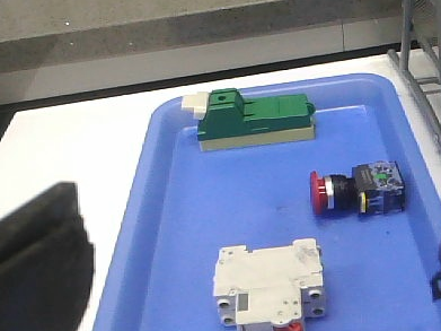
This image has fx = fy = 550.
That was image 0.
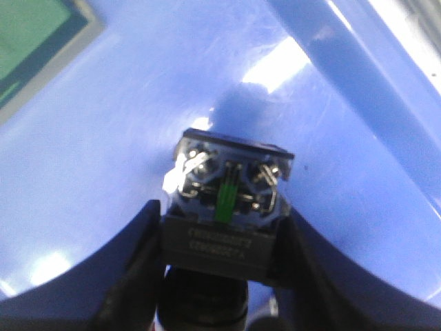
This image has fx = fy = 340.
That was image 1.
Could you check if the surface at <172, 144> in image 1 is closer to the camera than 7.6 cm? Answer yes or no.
no
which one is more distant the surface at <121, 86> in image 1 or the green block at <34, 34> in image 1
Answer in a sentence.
Comparing the surface at <121, 86> in image 1 with the green block at <34, 34> in image 1, the object at greater depth is the surface at <121, 86> in image 1.
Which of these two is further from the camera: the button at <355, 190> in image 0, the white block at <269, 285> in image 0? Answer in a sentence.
Between the button at <355, 190> in image 0 and the white block at <269, 285> in image 0, the object deeper in the scene is the button.
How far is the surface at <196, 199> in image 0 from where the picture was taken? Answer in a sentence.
The surface at <196, 199> in image 0 lies at roughly 52.5 cm from the camera.
